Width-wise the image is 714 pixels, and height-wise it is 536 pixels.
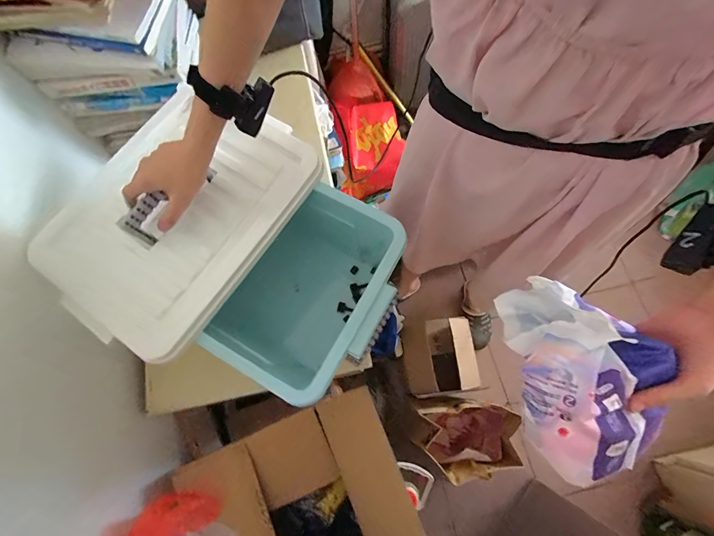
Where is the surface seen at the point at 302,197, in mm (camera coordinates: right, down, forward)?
(-85, -111, 530)

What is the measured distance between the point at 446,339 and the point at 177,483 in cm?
77.4

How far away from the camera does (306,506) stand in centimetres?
66.9

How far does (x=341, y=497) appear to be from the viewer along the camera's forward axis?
70.2 centimetres

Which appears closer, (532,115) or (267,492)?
(532,115)

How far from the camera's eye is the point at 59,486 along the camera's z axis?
70.0 cm

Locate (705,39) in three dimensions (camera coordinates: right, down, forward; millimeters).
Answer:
(190, -124, 185)

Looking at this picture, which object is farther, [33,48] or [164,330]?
[33,48]

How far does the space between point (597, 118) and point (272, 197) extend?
404 mm

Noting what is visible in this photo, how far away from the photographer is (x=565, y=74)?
0.278 m

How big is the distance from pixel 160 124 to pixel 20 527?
0.794m

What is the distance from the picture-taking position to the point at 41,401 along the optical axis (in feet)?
2.335

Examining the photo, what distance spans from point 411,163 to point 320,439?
57.2 cm

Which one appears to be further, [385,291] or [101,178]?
[101,178]

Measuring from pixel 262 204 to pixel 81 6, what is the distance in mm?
398

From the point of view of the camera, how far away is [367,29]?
49.17 inches

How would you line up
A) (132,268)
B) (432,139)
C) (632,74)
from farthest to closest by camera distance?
1. (132,268)
2. (432,139)
3. (632,74)

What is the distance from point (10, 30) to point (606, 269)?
1.141 metres

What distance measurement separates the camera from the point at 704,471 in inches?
41.21

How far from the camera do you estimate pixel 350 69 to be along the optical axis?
1380mm

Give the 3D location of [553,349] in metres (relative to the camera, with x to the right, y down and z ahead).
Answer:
(0.201, 0.084, 0.345)

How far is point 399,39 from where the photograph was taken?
4.013ft

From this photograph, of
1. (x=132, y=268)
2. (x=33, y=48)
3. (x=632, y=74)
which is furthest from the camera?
(x=33, y=48)
